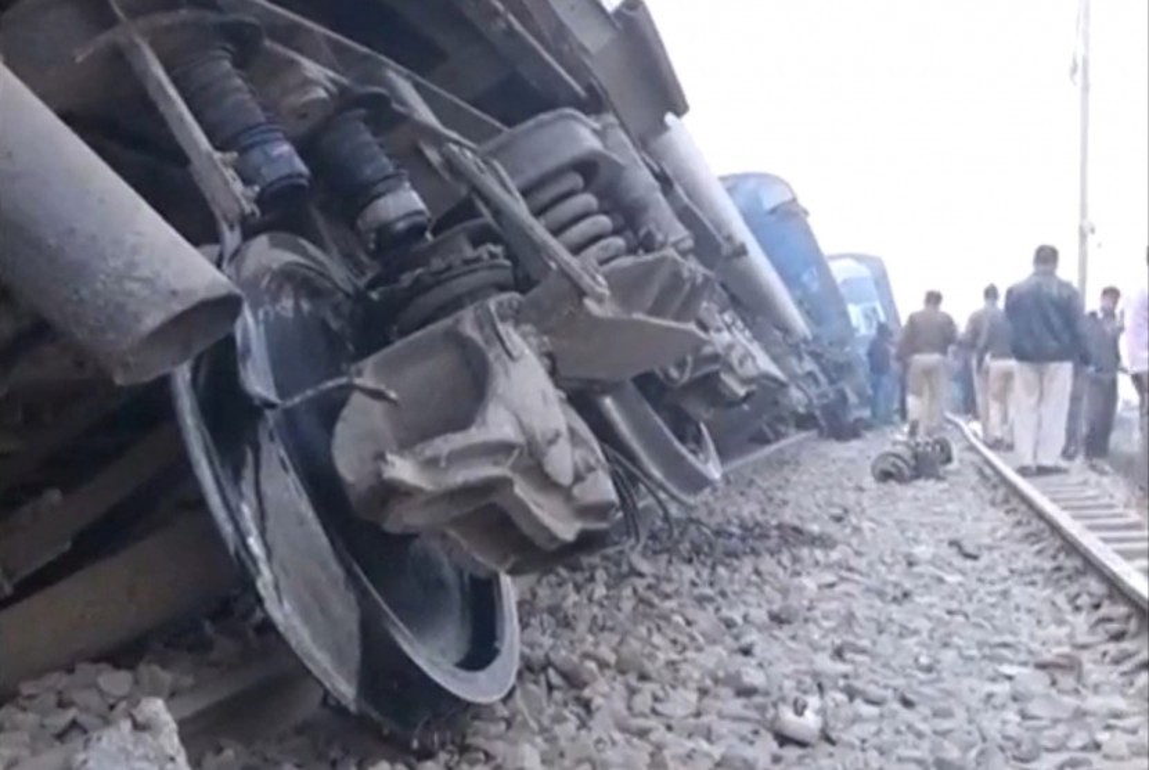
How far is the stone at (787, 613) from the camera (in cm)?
450.8
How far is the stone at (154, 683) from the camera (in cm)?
243.6
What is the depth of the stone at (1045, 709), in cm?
359.4
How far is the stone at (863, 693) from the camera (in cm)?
361.8
